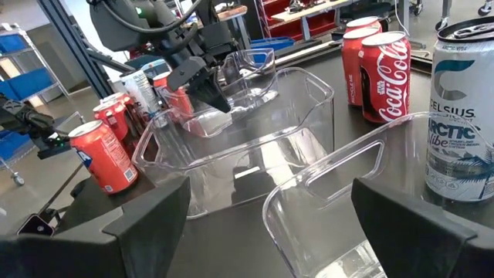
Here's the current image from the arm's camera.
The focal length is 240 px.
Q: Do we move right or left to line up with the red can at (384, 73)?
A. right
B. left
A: A. right
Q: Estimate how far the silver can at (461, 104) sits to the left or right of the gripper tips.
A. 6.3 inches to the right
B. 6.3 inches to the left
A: A. 6.3 inches to the right
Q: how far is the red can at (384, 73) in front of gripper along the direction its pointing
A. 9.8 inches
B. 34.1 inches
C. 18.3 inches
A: A. 9.8 inches
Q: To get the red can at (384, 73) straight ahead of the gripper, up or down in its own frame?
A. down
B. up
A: B. up
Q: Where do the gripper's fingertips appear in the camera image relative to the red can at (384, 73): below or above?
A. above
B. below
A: B. below
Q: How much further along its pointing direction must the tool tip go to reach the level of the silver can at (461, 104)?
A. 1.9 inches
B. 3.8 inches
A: B. 3.8 inches
